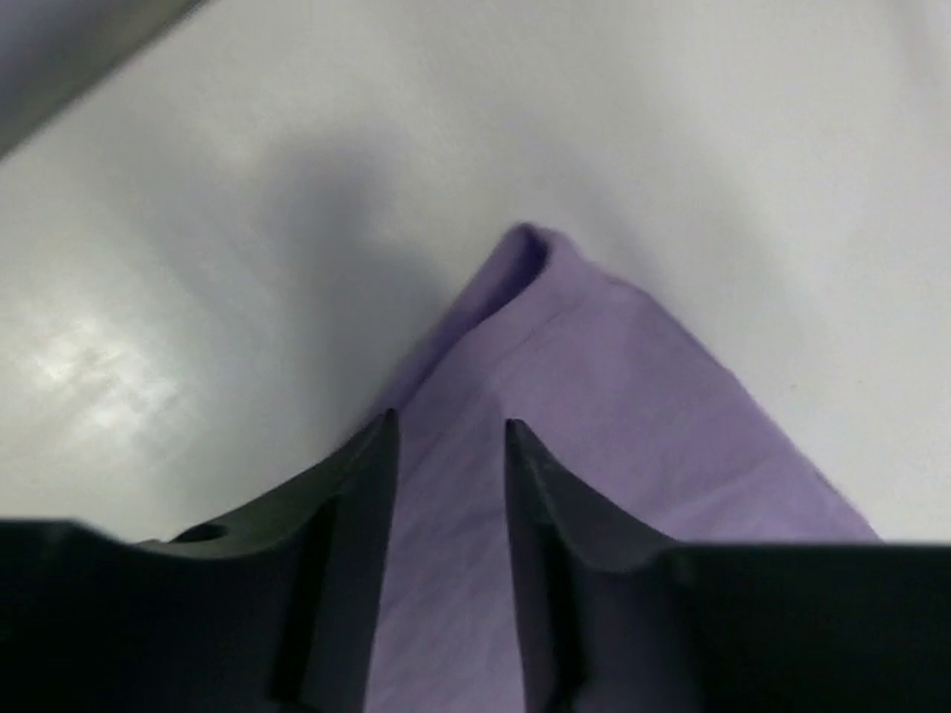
[request] Which way is the lavender cloth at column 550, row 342, left or right of the gripper jaws?
[reply] Right.
[request] How far does the arm still need to advance before the fingertips are even with the lavender cloth? (in inches)
[reply] 1.2 in.
